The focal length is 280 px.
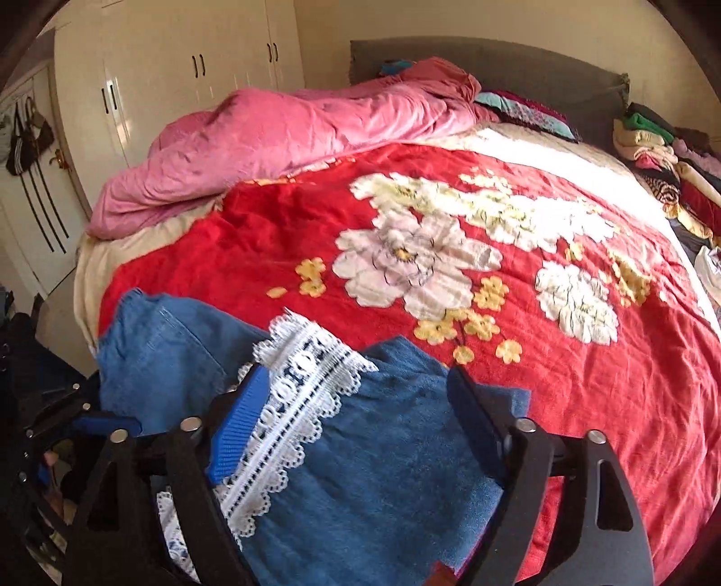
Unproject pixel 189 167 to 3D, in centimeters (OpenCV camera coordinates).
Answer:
(-32.0, -24.6, 41.3)

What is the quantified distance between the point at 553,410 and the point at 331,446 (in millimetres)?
153

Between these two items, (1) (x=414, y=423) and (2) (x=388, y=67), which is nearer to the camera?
(1) (x=414, y=423)

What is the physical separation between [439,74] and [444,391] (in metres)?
1.661

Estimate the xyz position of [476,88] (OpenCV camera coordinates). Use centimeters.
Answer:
(61.0, -107.3, 103.0)

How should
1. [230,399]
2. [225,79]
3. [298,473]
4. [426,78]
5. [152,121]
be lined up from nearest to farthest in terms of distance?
[230,399] → [298,473] → [426,78] → [152,121] → [225,79]

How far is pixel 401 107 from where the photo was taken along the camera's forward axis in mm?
674

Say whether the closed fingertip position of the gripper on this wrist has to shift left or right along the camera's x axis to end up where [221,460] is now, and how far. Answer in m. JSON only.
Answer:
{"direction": "left", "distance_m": 0.042}

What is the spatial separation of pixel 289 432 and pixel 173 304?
157 mm

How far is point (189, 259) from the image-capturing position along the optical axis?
31.2 cm

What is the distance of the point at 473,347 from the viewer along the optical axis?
0.196 meters

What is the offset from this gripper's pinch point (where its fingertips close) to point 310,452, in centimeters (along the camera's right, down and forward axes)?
(-2.8, 5.4, 1.0)

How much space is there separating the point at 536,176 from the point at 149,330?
27.08 inches

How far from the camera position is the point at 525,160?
21.64 inches

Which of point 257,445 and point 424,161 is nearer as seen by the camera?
point 257,445

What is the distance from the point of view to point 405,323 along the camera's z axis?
0.725 ft

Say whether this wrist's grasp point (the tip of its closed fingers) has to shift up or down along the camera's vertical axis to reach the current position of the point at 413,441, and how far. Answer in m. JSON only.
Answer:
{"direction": "down", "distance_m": 0.047}

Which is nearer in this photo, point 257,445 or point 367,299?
point 257,445

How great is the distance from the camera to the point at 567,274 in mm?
240

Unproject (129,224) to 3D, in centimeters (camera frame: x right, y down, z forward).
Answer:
(-50.8, -16.0, 44.1)

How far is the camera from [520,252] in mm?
266

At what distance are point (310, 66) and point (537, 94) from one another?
7.134ft

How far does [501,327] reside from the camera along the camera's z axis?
0.205 metres

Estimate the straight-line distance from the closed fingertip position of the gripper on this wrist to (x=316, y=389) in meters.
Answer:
0.043

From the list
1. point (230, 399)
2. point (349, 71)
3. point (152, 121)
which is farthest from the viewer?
point (349, 71)

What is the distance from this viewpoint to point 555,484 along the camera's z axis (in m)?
0.109

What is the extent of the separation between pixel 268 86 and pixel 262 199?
8.400 ft
